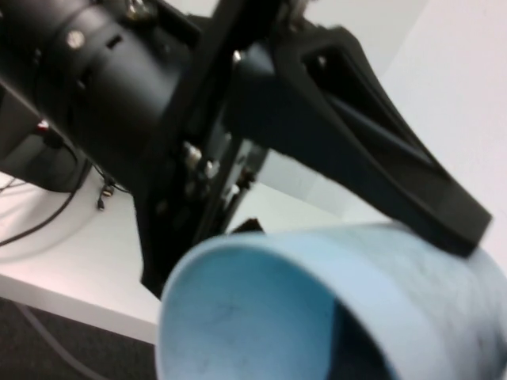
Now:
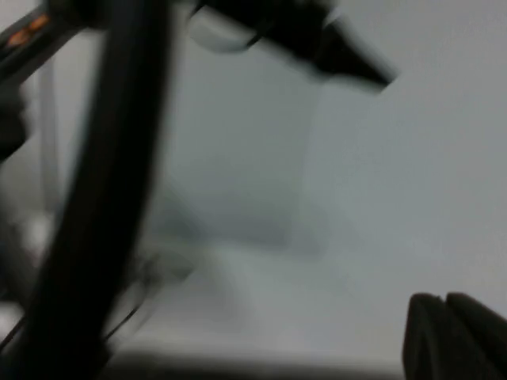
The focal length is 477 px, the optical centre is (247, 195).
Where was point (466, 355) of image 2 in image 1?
on the gripper
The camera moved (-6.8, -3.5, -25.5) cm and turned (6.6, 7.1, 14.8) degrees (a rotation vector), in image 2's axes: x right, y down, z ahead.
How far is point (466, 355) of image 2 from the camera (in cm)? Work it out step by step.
Match in image 1: it moves with the camera, so can't triangulate
Depth by eye ≈ 8.6 cm
